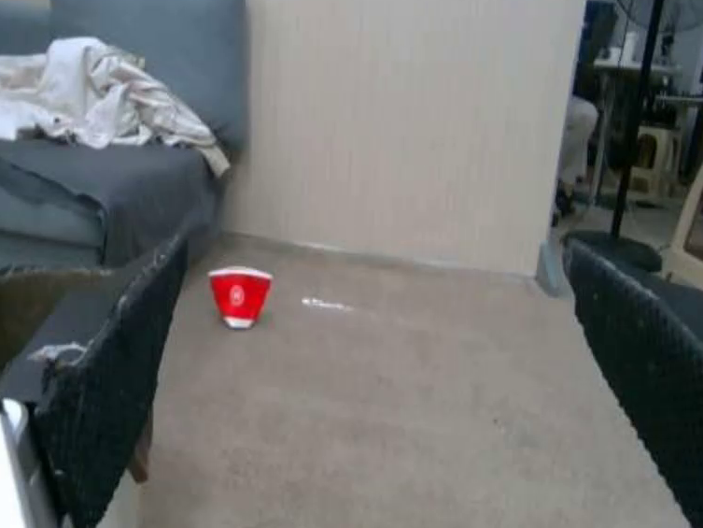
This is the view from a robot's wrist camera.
Operator: If I'm looking through this camera, how far away is the bowl at <239, 293>? Use mm. No need to be exact. Return JSON.
Robot: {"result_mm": 1075}
Operator: Out of point <23, 151> and point <475, 463>, which one is the farther away? Return JSON.
Robot: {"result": "point <23, 151>"}
Operator: What distance is point <8, 260> from the camera at? Use mm. No need to be exact. Return JSON.
Robot: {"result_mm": 933}
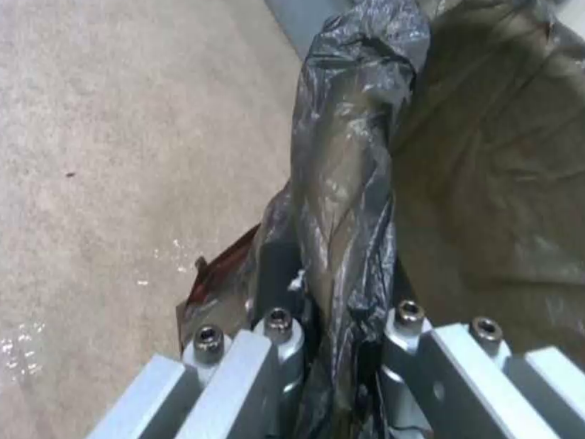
Operator: If I'm looking through this camera, how far away is point <260, 89>? Use mm. No need to be exact. Return JSON.
Robot: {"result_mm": 707}
Operator: Out of point <13, 142> and point <198, 11>, which one is the farther away? Return JSON.
Robot: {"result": "point <198, 11>"}
Operator: What distance is point <52, 369> from the camera at? Use mm. No need to be exact. Return JSON.
Robot: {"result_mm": 353}
